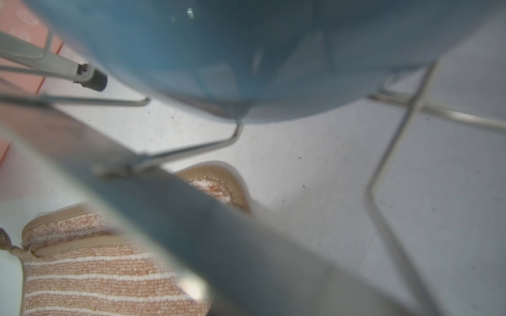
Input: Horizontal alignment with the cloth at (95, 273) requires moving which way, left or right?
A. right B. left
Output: B.
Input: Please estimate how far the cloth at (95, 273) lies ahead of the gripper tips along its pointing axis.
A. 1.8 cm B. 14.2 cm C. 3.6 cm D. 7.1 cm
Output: A.
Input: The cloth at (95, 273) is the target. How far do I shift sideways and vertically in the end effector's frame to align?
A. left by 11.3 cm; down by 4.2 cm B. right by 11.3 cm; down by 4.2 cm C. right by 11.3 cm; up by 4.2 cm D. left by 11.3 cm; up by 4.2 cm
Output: A.
